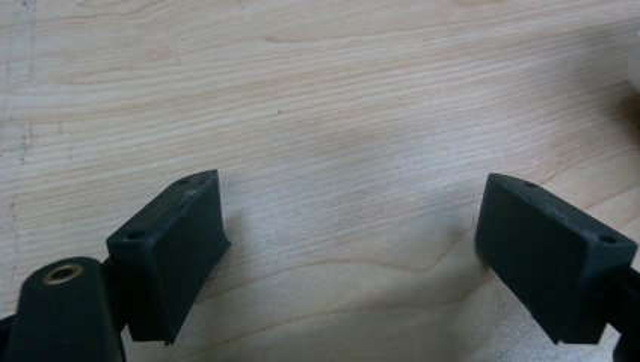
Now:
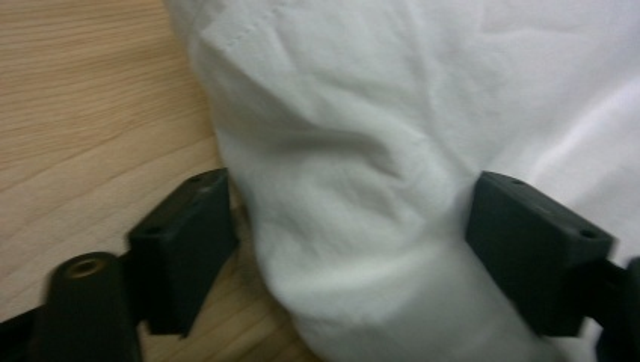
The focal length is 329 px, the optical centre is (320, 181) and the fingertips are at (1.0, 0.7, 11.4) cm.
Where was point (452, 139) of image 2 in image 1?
out of view
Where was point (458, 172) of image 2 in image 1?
out of view
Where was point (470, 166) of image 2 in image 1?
out of view
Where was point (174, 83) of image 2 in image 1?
[582, 124]
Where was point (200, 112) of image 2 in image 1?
[619, 156]
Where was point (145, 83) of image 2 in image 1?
[555, 123]
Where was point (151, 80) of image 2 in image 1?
[559, 120]
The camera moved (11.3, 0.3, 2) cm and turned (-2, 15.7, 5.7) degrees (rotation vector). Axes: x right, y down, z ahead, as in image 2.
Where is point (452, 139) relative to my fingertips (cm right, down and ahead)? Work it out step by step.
In image 1: out of view, so can't triangulate
Depth by eye ≈ 11.5 cm
Right of the camera = (x - centre x) * depth / focal length = (452 - 320) * 11.5 / 329 = 4.6 cm
Down from the camera = (y - centre y) * depth / focal length = (139 - 181) * 11.5 / 329 = -1.5 cm
From the fingertips = (right, down, depth) - fingertips = (4.6, -1.5, 11.5) - (1.0, 0.7, 11.4) = (3.6, -2.2, 0.1) cm
Would closing now pinch that exact spot? no
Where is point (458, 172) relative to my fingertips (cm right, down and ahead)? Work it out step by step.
In image 1: out of view, so can't triangulate
Depth by eye ≈ 10.9 cm
Right of the camera = (x - centre x) * depth / focal length = (458 - 320) * 10.9 / 329 = 4.6 cm
Down from the camera = (y - centre y) * depth / focal length = (172 - 181) * 10.9 / 329 = -0.3 cm
From the fingertips = (right, down, depth) - fingertips = (4.6, -0.3, 10.9) - (1.0, 0.7, 11.4) = (3.6, -1.0, -0.5) cm
Would closing now pinch that exact spot? maybe
